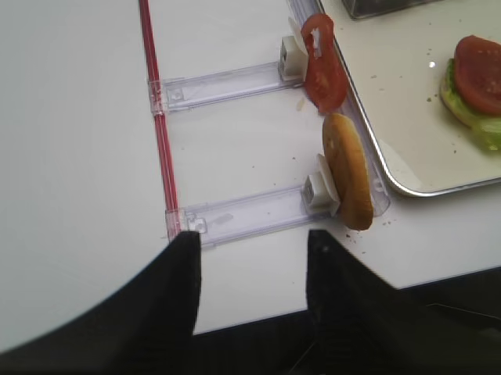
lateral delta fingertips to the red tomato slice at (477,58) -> From here, 20.4cm right.
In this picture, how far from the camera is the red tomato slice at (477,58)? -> The depth is 34.5cm.
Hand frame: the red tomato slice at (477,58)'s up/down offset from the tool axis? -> Nudge it 3.6cm up.
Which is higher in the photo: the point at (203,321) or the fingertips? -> The fingertips are higher in the photo.
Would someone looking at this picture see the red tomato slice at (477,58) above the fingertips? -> Yes.
